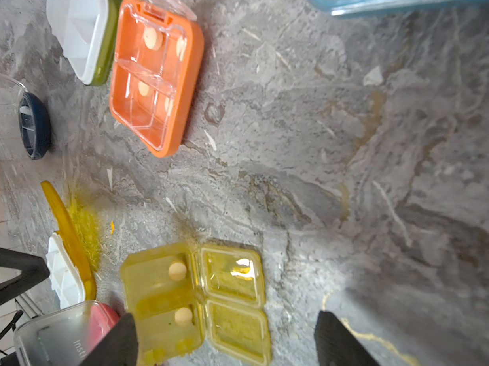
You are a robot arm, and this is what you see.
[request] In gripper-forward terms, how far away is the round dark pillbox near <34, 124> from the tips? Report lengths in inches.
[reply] Close to 9.0 inches.
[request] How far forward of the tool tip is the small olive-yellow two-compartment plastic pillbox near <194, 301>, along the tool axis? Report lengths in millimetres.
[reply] I'd say 50 millimetres.
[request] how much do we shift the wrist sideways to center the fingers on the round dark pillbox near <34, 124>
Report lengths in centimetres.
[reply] 22.2 centimetres left, more or less.
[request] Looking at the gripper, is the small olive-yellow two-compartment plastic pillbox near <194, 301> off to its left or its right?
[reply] My answer: left.
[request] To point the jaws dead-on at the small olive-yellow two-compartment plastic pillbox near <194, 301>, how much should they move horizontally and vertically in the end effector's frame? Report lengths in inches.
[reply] You'd move 0.9 inches left and 1.8 inches down.
